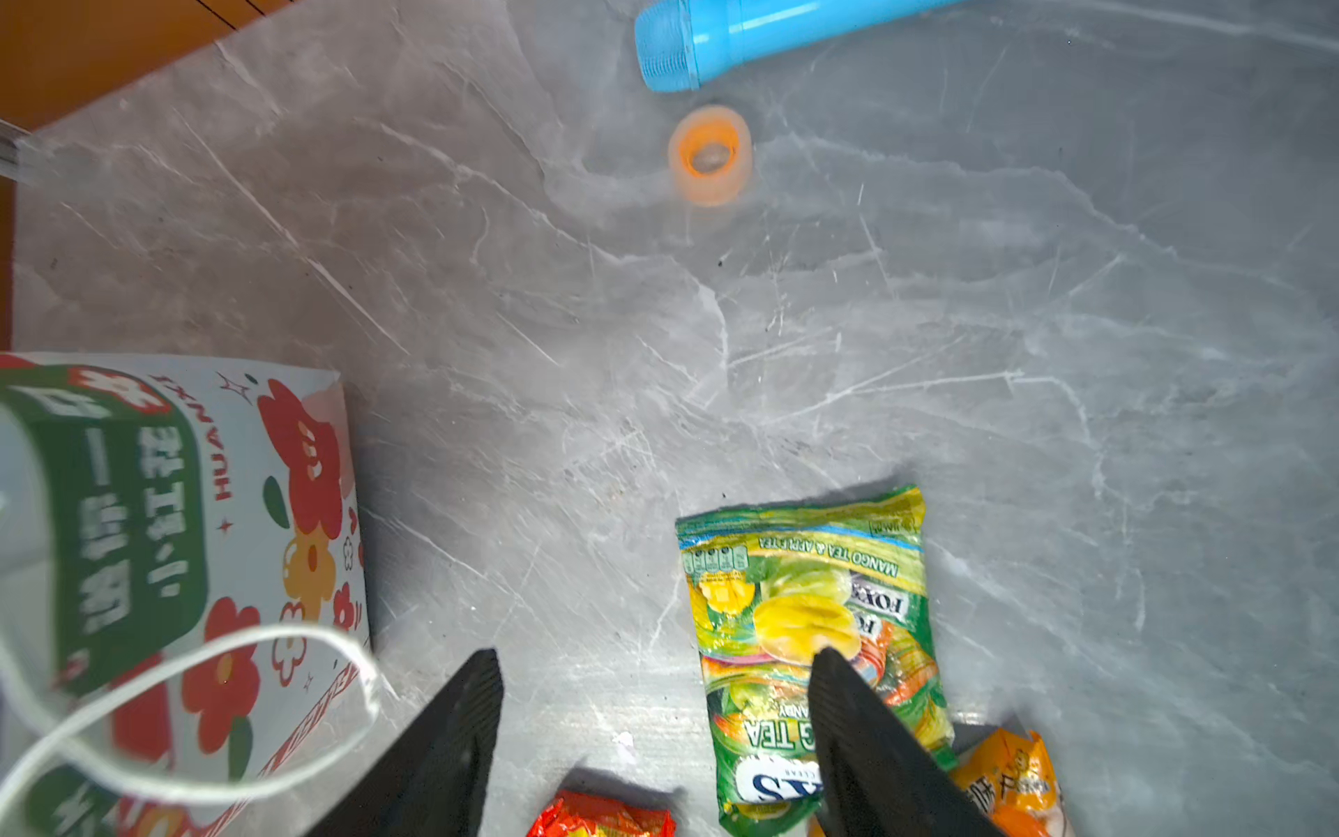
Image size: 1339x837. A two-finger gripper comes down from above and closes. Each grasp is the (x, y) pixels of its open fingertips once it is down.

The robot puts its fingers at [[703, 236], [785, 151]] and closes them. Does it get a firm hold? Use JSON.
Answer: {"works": false, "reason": "slips"}

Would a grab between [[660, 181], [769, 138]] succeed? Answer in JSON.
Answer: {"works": true}

